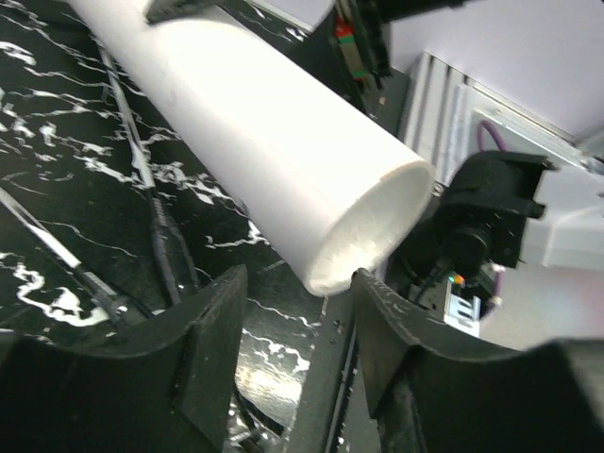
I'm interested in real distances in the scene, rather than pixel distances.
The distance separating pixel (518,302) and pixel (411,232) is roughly 16.9 centimetres.
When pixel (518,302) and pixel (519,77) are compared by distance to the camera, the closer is pixel (518,302).
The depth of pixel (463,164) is 30.1 centimetres.
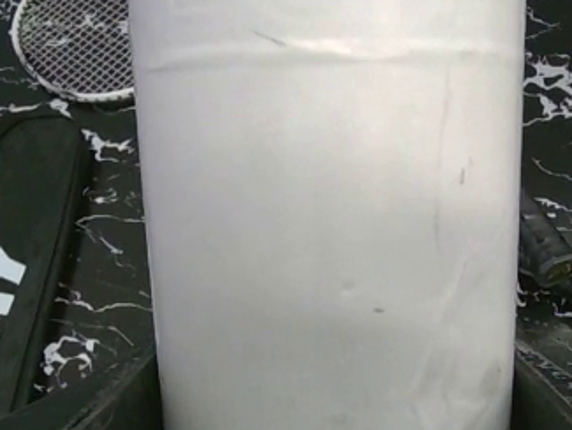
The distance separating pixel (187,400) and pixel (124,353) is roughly 40.9 centimetres.
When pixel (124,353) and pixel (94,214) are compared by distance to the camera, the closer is pixel (124,353).
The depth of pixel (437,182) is 9.5 centimetres.
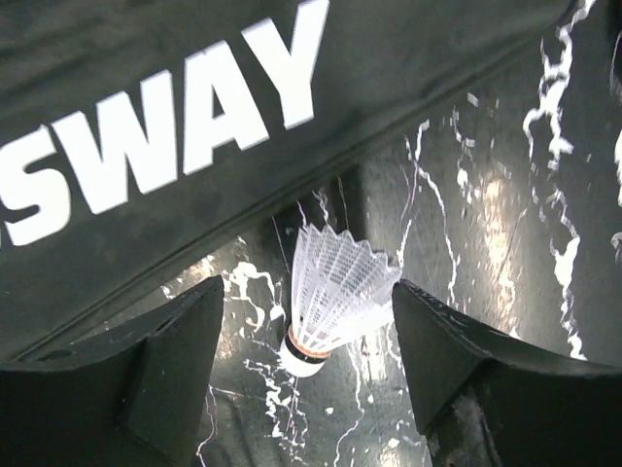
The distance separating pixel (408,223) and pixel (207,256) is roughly 11.7 centimetres.
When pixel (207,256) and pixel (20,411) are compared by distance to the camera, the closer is pixel (20,411).
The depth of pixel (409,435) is 24.4 centimetres.
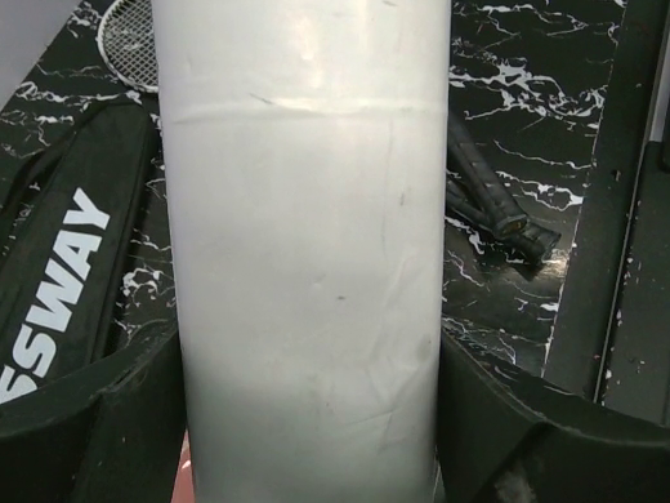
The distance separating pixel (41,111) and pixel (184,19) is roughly 65.6 centimetres.
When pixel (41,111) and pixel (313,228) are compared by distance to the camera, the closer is pixel (313,228).
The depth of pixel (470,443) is 10.8 centimetres.
